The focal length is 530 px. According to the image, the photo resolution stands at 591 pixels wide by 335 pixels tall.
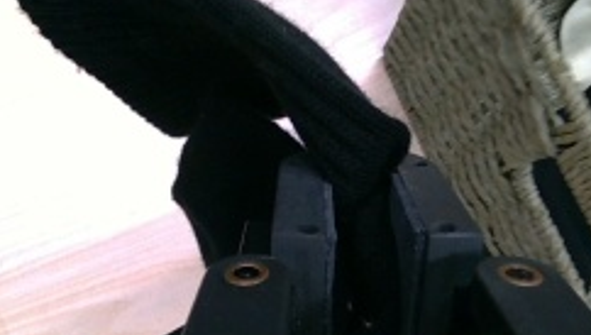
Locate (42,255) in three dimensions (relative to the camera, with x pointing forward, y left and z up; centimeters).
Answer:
(25.3, 11.9, -4.2)

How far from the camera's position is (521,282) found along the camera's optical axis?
0.074 meters

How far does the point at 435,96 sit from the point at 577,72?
100 mm

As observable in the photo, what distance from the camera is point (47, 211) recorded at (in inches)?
10.16

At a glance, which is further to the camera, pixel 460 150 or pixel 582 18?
pixel 582 18

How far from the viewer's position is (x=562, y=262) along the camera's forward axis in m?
0.201

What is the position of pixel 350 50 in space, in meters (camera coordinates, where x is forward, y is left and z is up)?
(0.291, -0.030, 0.063)

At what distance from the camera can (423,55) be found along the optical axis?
0.243 m

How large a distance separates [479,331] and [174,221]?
0.207m

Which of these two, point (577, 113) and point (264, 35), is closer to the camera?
point (264, 35)

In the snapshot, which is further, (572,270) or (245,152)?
(572,270)

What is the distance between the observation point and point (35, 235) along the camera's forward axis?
25.5cm

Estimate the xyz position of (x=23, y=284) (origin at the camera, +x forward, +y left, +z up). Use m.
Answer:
(0.249, 0.127, -0.055)

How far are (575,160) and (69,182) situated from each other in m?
0.222

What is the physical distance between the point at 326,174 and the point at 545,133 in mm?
107

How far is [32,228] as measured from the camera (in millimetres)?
256

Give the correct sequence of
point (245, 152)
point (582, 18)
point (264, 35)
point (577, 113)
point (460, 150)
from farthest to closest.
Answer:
point (582, 18)
point (460, 150)
point (577, 113)
point (245, 152)
point (264, 35)

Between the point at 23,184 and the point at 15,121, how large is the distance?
32mm

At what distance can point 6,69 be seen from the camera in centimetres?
27.3

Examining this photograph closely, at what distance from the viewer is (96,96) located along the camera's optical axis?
273mm

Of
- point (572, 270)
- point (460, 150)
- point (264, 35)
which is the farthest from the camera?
point (460, 150)

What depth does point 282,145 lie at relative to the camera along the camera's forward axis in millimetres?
124

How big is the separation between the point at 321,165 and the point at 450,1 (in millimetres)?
131
